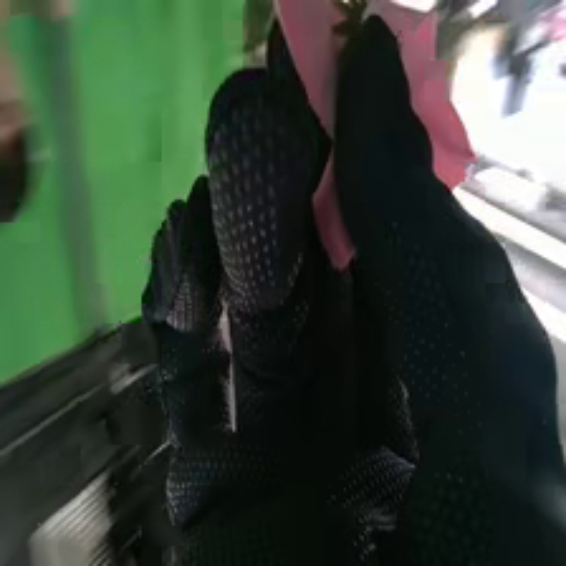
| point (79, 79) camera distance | 92 centimeters |
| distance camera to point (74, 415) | 203 centimeters |
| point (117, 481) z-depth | 193 centimeters |
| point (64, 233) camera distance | 102 centimeters |
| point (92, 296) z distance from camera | 115 centimeters |
